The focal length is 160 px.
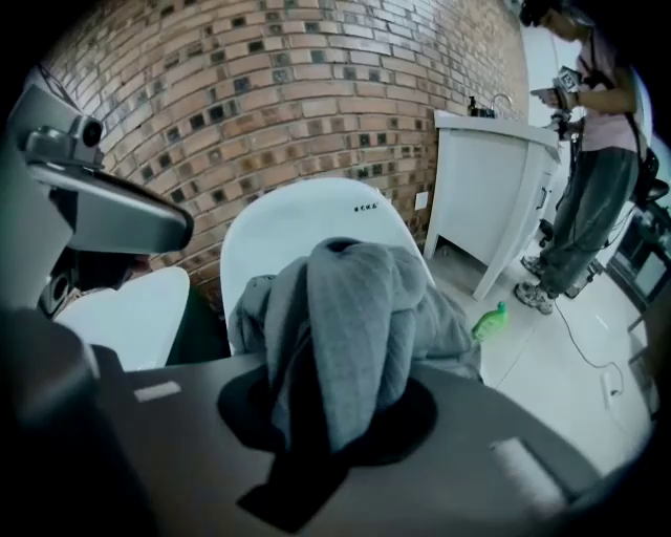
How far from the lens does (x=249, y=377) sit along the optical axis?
2.31 inches
